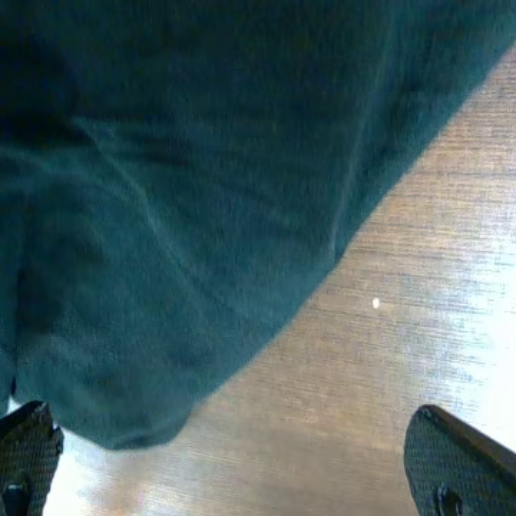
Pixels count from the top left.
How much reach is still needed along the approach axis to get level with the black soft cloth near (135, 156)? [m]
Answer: Roughly 0.078 m ahead of the tips.
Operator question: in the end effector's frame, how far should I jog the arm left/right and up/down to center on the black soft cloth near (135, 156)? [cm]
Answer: Aligning the claw with the black soft cloth near (135, 156) in the end effector's frame takes 3.1 cm to the left and 3.8 cm up.
